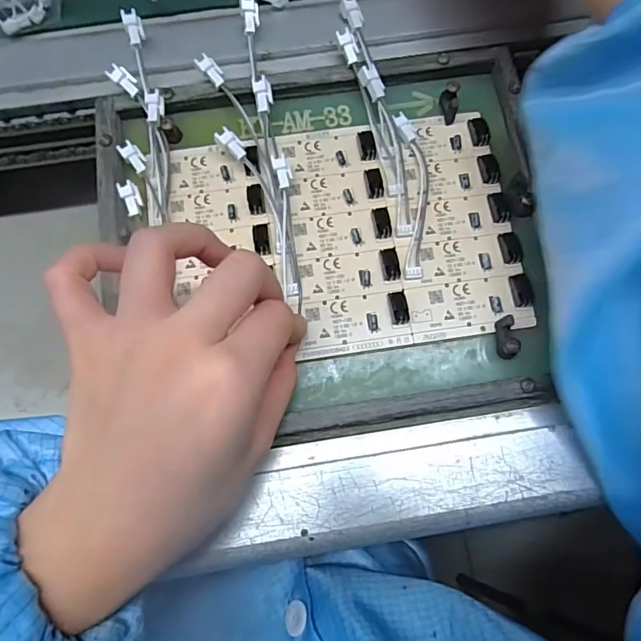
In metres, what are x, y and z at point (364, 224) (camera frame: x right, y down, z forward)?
(0.024, -0.053, 0.267)

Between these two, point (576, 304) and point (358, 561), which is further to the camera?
point (358, 561)

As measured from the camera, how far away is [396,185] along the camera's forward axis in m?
0.269

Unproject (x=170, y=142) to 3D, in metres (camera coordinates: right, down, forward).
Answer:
(-0.085, -0.101, 0.276)

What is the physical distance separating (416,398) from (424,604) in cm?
14.9

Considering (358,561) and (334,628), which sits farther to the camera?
(358,561)

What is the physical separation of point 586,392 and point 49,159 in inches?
13.58

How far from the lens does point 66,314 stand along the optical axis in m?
0.182

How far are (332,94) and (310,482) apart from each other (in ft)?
0.713

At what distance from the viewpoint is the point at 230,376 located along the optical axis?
0.167 meters

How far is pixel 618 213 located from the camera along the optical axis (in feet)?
0.624

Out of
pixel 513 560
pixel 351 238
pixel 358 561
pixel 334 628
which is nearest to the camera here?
pixel 351 238

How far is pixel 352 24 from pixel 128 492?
27.4 cm

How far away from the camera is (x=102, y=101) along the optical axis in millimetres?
276

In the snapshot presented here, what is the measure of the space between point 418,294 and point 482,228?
0.053 metres

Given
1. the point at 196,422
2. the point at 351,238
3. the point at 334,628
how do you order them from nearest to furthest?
the point at 196,422, the point at 351,238, the point at 334,628

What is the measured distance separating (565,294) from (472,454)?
8.4cm

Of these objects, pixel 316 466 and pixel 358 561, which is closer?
pixel 316 466

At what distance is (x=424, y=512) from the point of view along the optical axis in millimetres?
222

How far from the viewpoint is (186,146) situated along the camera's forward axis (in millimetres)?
279

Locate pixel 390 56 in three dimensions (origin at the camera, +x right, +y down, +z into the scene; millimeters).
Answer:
(41, -154, 285)

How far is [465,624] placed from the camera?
27.3 centimetres

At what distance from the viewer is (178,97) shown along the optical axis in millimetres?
278
